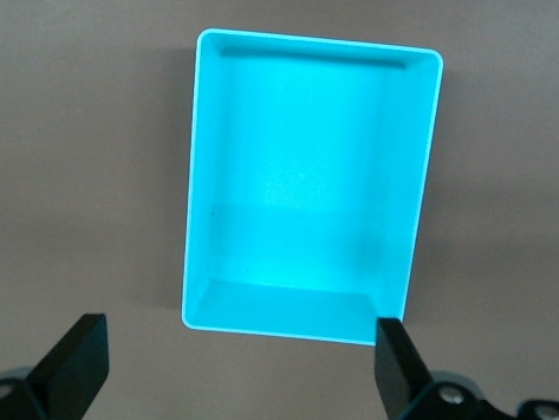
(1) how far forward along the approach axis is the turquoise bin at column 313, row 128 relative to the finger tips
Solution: 39.7 centimeters
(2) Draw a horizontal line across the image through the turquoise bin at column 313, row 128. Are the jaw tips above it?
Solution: No
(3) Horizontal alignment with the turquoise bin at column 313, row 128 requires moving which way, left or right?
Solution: Right
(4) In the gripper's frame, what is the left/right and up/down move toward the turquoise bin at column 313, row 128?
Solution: Right 6.0 centimeters and up 5.3 centimeters
